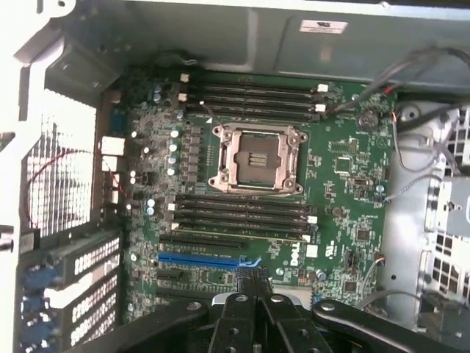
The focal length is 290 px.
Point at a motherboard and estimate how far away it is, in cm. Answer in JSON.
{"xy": [247, 176], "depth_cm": 31.4}
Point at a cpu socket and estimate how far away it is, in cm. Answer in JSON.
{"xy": [258, 154], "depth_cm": 31.4}
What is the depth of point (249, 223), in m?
0.32
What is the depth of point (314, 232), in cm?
30.7
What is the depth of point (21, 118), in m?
0.19
